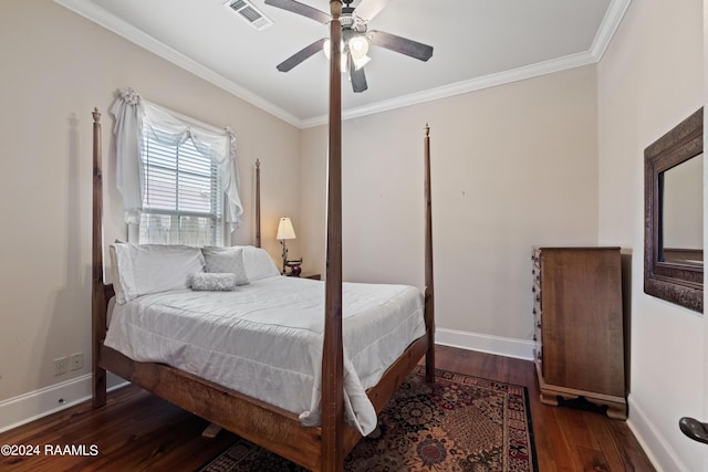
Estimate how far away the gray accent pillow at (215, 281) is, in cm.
235.0
